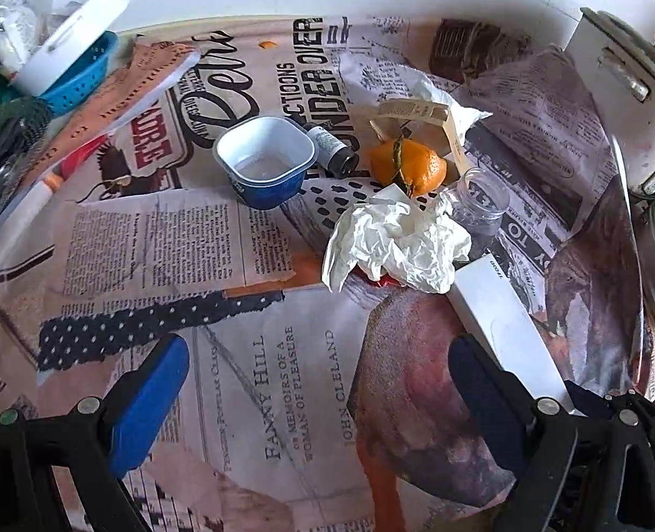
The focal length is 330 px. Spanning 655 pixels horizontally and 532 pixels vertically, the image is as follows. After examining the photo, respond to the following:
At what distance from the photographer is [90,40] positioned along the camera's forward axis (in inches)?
8.17

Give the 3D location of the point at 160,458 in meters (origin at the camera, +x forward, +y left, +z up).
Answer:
(0.159, 0.101, -0.121)

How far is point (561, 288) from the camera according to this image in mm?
251

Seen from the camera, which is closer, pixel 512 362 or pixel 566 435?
pixel 566 435

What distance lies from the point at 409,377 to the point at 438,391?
0.023 m

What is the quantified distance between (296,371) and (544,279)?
0.231m

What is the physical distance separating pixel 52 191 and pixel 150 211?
0.346 ft

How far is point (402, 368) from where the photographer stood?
0.675 ft

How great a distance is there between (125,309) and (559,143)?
44.6cm

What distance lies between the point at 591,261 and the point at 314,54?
0.424 metres

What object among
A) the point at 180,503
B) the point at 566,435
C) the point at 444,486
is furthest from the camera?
the point at 444,486

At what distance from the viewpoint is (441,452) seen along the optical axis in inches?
7.18

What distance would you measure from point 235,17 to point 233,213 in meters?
0.314

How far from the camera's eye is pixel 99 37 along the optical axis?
28.2 cm

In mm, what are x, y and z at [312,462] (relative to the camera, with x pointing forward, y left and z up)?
(173, 8, -119)

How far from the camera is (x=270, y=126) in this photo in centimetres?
24.0

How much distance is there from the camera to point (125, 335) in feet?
0.620

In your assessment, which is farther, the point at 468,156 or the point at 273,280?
the point at 468,156

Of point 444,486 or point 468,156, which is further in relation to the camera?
point 468,156

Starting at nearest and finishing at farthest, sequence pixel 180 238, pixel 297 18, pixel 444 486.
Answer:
pixel 444 486 → pixel 180 238 → pixel 297 18

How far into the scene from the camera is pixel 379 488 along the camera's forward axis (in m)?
0.169

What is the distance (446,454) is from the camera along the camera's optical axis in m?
0.182

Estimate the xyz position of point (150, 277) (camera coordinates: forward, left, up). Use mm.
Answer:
(210, 126, -9)
